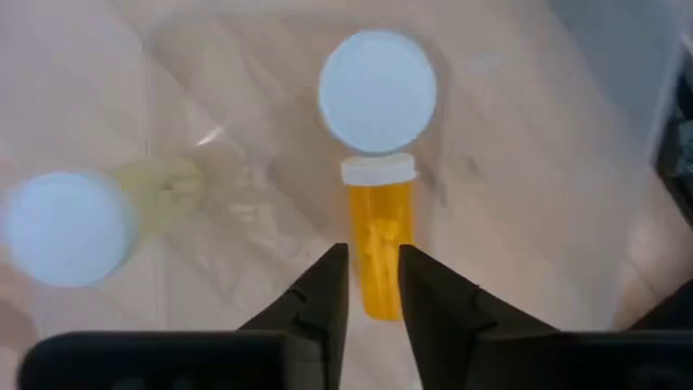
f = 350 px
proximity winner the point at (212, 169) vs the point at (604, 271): point at (212, 169)
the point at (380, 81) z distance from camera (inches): 3.1
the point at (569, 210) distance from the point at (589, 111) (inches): 1.8
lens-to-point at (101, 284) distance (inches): 5.8
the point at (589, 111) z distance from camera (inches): 6.1
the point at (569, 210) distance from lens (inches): 6.5
